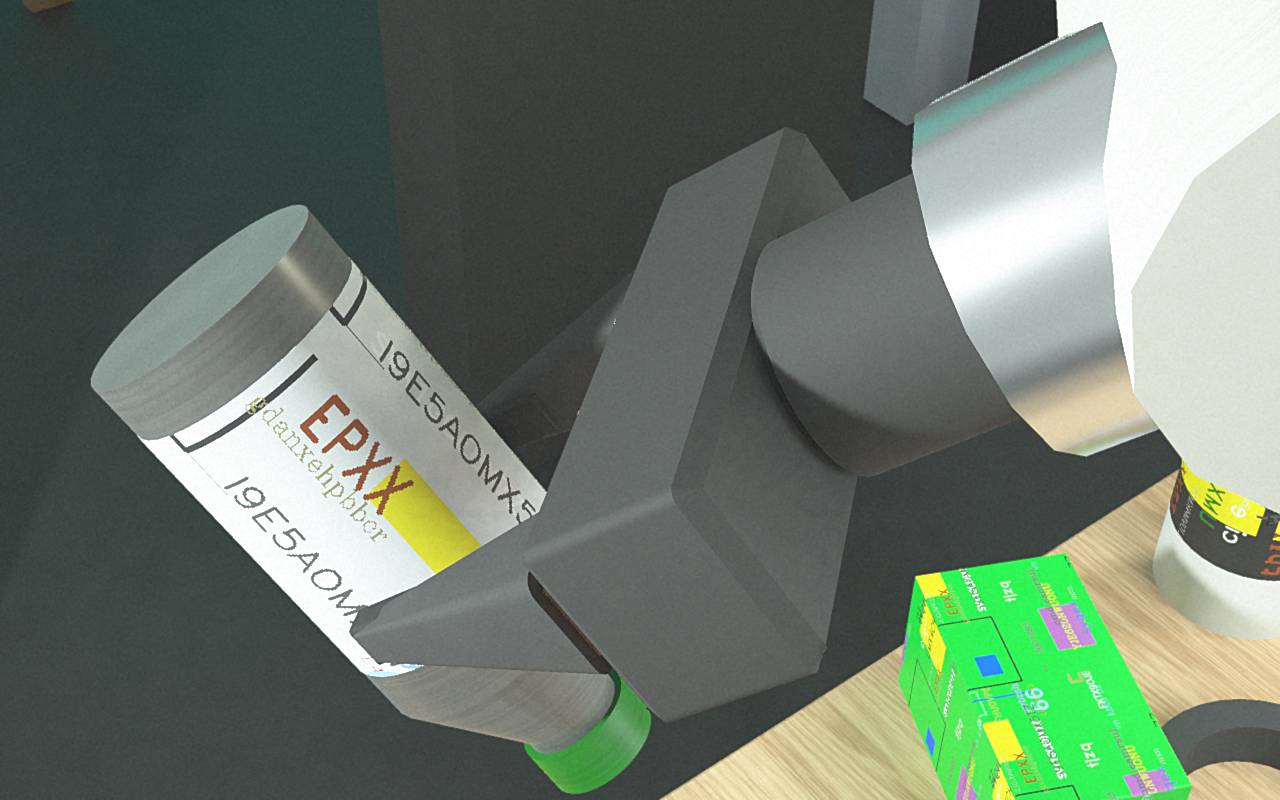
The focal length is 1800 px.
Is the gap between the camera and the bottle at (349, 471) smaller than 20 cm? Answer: Nope
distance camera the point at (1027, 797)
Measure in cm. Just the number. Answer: 68.1
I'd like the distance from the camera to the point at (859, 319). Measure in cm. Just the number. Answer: 33.8
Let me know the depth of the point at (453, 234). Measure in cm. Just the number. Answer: 194.1
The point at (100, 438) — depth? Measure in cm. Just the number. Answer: 226.0
